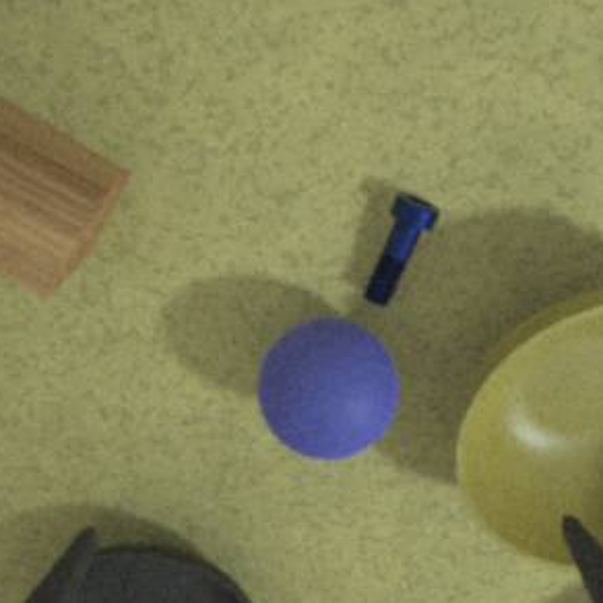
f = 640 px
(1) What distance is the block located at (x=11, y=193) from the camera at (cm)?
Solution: 21.4
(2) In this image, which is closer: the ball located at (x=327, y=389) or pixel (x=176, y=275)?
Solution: ball located at (x=327, y=389)
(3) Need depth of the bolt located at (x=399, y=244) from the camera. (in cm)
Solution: 24.6
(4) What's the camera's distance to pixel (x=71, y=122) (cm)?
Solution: 24.8
